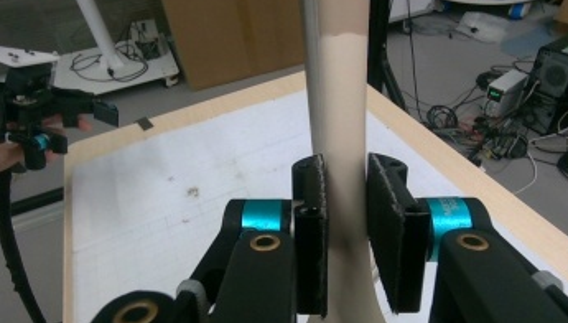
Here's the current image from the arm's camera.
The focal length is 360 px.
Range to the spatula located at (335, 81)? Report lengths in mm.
92

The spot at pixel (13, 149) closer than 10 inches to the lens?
No.

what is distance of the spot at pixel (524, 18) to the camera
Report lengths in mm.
2380

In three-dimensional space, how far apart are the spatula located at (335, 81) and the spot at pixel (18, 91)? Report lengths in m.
0.498

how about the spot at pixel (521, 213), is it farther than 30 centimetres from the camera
Yes.

